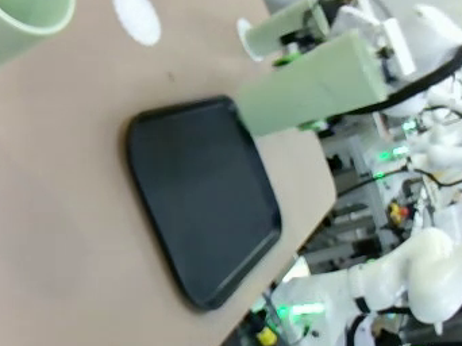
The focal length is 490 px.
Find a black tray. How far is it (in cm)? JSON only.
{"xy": [196, 166], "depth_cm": 68.9}
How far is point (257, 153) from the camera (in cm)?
85.3
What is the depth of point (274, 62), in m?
1.064
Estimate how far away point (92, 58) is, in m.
0.556
